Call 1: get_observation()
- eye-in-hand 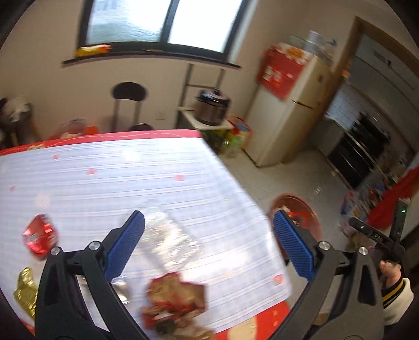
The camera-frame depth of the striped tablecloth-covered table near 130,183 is forty centimetres.
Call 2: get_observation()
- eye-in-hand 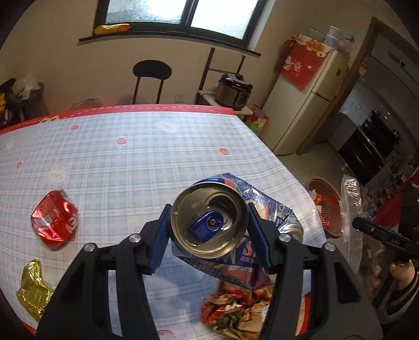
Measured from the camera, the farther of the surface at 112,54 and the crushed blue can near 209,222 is the surface at 112,54.
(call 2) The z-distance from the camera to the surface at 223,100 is one hundred twenty-one centimetres.
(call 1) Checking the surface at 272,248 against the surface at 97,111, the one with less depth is the surface at 272,248.
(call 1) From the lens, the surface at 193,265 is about thirty centimetres away.
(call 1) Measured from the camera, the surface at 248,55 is one hundred thirty-one centimetres away.
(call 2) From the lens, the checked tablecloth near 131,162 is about thirty-three centimetres away.
